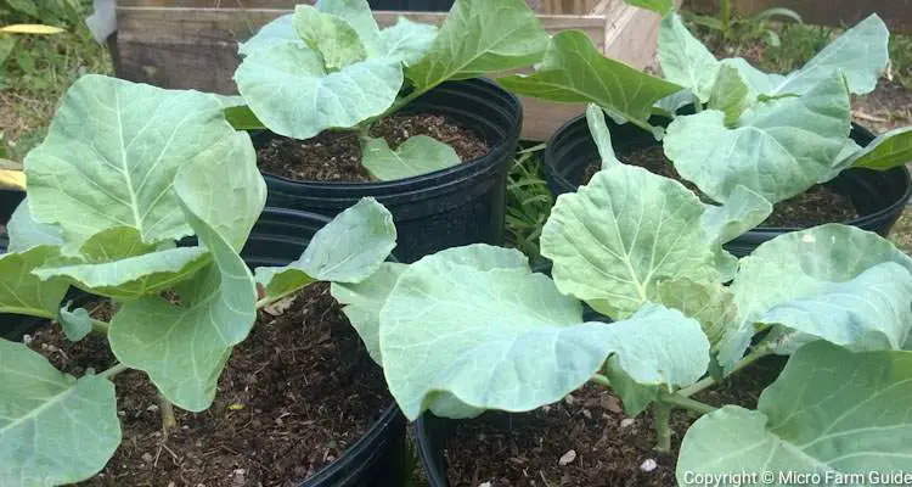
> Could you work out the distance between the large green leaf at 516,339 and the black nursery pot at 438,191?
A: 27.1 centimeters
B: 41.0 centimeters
B
